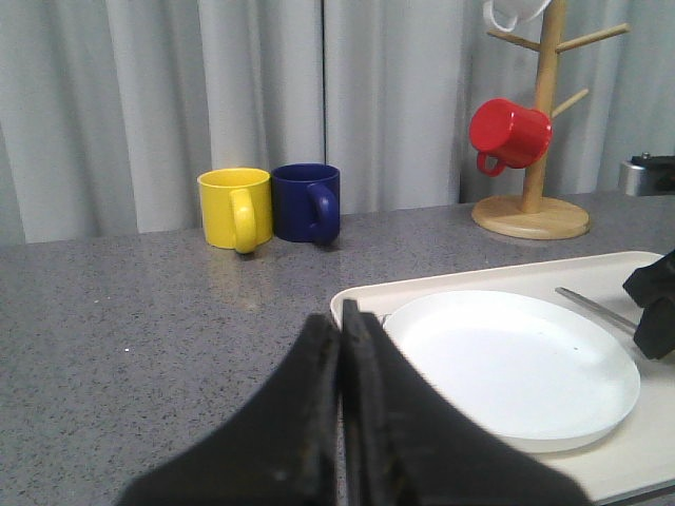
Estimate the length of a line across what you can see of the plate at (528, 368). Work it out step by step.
Real size ≈ 18.0 cm
Edges: (418, 299), (616, 424)
Size in pixels = √((616 - 418)² + (424 - 299)²) = 234 px
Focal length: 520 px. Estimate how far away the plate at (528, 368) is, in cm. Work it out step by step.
Distance from the camera = focal length · real size / size in pixels = 520 · 18.0 / 234 = 40.0 cm
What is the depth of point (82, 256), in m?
0.618
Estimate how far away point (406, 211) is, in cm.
75.1
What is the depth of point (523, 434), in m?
0.339
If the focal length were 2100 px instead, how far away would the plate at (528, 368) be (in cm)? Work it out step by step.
Distance from the camera = focal length · real size / size in pixels = 2100 · 18.0 / 234 = 161.5 cm
